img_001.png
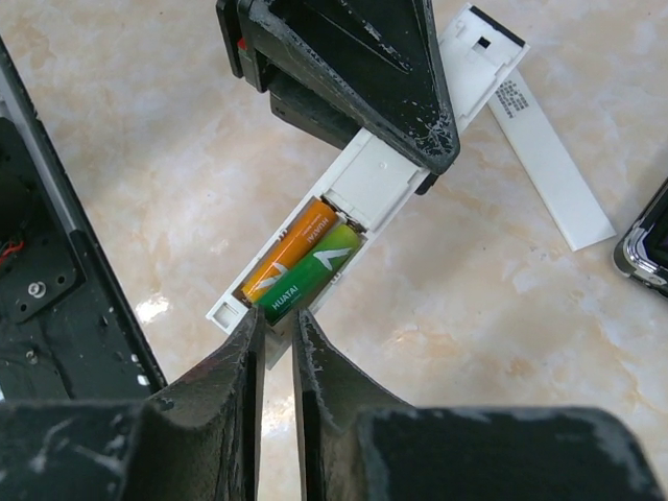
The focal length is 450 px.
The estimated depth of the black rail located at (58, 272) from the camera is 35 cm.
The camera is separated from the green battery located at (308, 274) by 15 cm.
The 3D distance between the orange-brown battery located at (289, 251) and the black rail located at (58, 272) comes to 29 cm.
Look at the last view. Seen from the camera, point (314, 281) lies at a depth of 15 cm.
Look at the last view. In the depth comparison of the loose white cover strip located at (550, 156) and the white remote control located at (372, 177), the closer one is the white remote control.
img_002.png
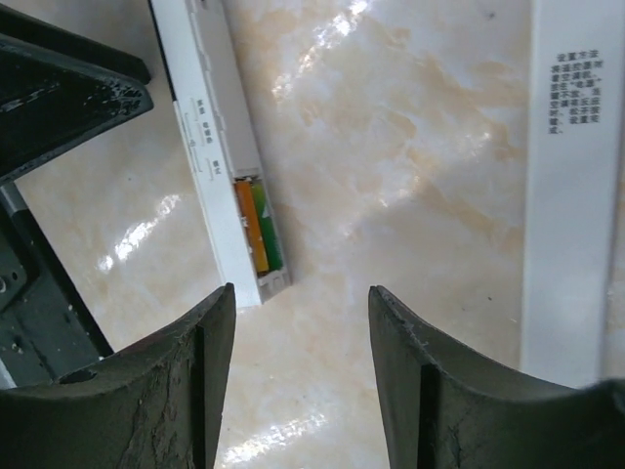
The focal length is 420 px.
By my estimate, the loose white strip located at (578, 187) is 15 cm from the camera.
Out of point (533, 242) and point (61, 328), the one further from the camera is point (61, 328).
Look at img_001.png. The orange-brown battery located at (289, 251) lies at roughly 15 cm from the camera.
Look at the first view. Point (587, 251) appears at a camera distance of 30 cm.
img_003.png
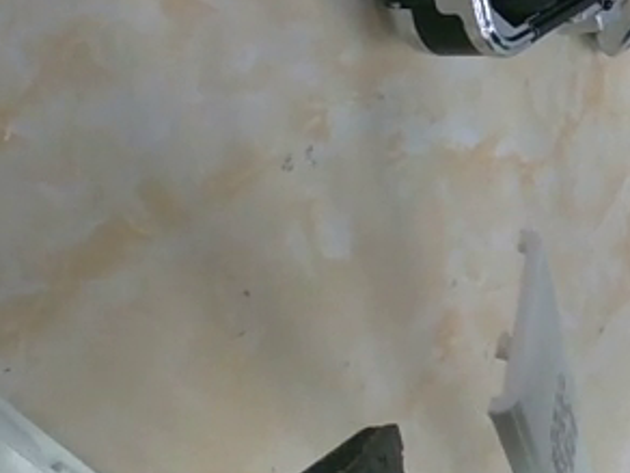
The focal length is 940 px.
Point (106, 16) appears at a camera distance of 19 cm.
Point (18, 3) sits 18 cm from the camera.
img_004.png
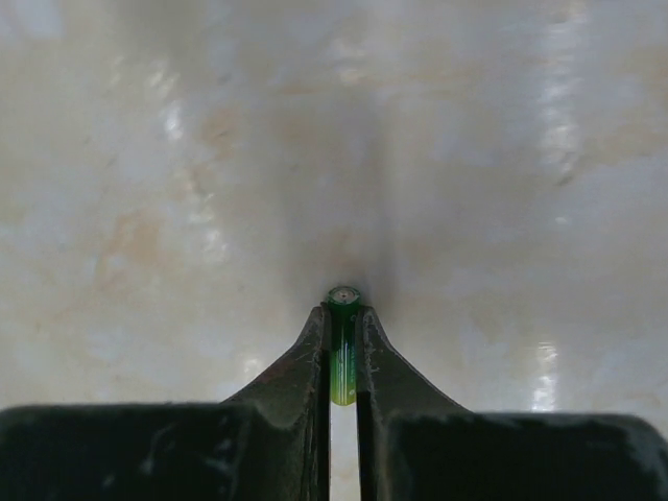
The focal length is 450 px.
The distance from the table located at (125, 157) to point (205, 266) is 4 cm.
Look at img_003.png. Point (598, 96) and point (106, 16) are 19 cm apart.
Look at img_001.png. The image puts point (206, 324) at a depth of 33 cm.
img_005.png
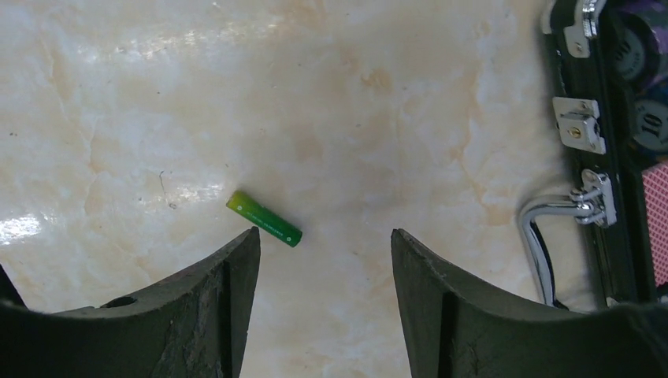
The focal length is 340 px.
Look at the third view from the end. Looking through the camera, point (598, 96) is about 33 cm away.
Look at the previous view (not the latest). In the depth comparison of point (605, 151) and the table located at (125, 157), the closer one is point (605, 151).
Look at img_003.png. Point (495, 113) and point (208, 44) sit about 10 cm from each other.
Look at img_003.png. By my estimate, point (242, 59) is 22 cm from the camera.
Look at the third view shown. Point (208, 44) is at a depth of 21 cm.
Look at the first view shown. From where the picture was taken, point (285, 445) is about 30 cm away.
